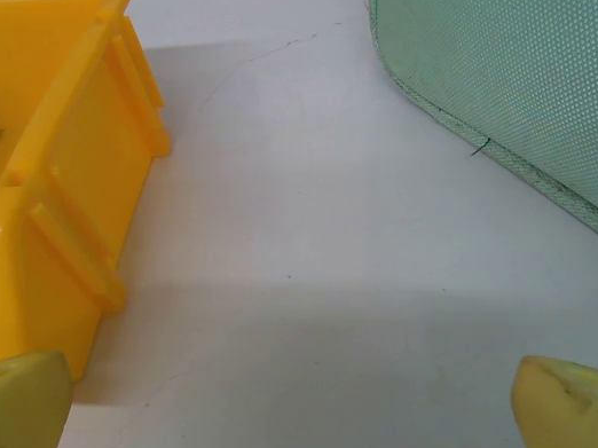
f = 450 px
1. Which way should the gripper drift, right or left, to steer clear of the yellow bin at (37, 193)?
right
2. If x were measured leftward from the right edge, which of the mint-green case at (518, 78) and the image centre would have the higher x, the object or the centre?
the centre
